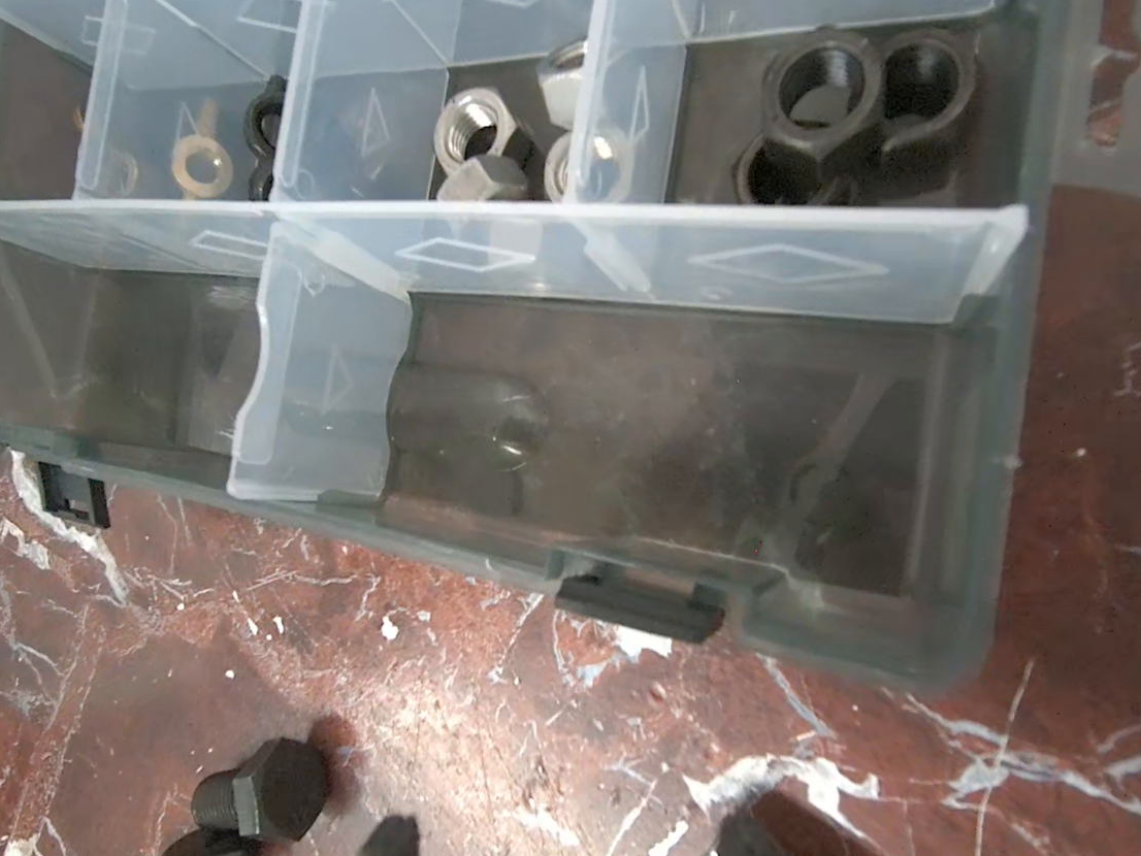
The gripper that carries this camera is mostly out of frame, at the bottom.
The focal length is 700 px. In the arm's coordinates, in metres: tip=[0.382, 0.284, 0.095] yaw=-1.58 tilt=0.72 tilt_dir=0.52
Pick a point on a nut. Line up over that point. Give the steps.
Nut: at (560, 70)
Where the gripper would land: (690, 716)
Error right in the image ≈ -0.022 m
Error up in the image ≈ 0.149 m
Image right, in the arm's axes = (cos(yaw), sin(yaw)) = (cos(-1.58), sin(-1.58)) = (-0.009, -1.000)
Image up, in the arm's axes = (-sin(yaw), cos(yaw)) = (1.000, -0.009)
Move = error right × image right + error up × image up = -0.022 × (-0.009, -1.000) + 0.149 × (1.000, -0.009) = (0.149, 0.021) m
Goal = tip + move = (0.382, 0.284) + (0.149, 0.021) = (0.531, 0.305) m
Length of the move = √(0.149² + 0.021²) = 0.150 m
Lined up already (within 0.02 m)? 0.150 ≥ 0.02, so no
